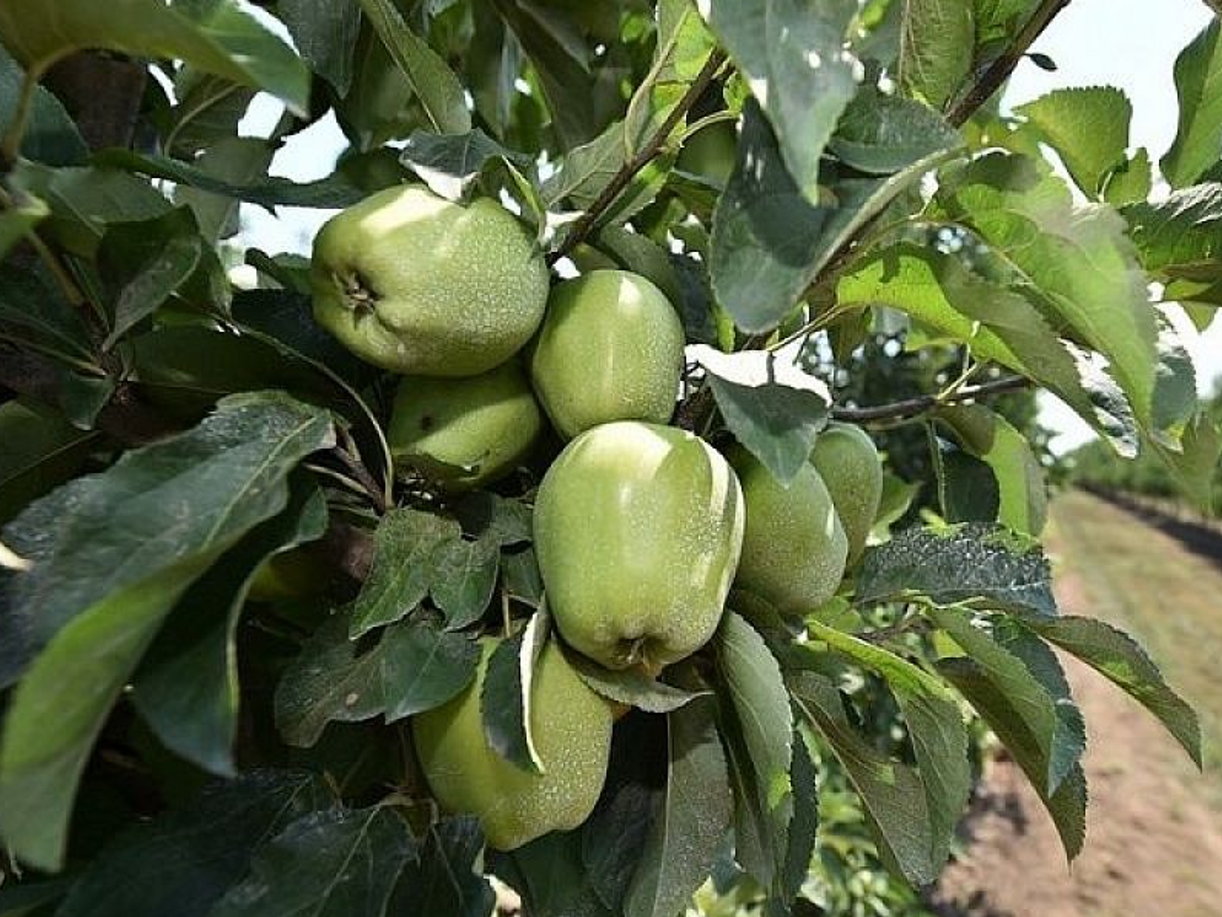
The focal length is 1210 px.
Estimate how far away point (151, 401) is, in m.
0.37
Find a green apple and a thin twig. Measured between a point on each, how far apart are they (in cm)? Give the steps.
Green apple: at (637, 541), depth ≈ 34.1 cm
Thin twig: at (639, 157), depth ≈ 36.3 cm
Offset across the image ≈ 11.4 cm
Depth offset = 36.3 - 34.1 = 2.2 cm
Straight-line distance = sqrt(offset across the image^2 + depth offset^2) = sqrt(11.4^2 + 2.2^2) = 11.6 cm
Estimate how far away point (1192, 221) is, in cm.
37.3
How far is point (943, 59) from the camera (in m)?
0.36
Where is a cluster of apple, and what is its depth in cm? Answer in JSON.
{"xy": [601, 484], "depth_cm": 35.0}
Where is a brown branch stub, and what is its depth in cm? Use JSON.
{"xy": [931, 401], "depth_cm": 48.4}
